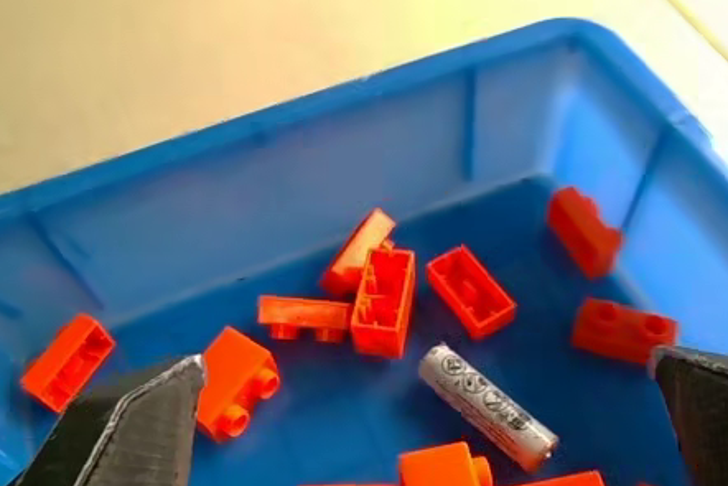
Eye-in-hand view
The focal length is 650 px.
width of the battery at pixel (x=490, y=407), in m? It's about 0.013m across.
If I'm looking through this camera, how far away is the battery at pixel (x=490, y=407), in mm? It's about 189mm away.
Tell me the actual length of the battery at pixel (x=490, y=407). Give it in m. Maybe 0.046m.
